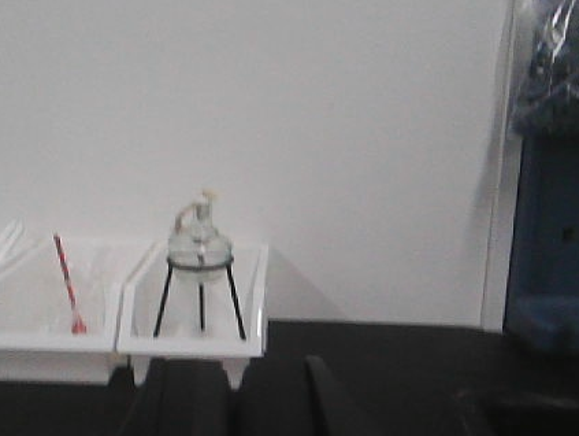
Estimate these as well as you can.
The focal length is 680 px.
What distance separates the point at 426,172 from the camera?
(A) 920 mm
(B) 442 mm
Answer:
A
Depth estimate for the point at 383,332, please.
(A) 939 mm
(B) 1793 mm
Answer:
A
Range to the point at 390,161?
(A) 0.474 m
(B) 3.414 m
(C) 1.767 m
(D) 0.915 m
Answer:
D
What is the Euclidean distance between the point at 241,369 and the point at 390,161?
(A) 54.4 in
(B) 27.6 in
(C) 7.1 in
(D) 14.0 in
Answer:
D
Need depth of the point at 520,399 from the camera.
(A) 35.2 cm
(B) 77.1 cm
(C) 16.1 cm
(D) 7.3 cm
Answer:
B
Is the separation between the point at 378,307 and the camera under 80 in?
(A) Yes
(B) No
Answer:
A
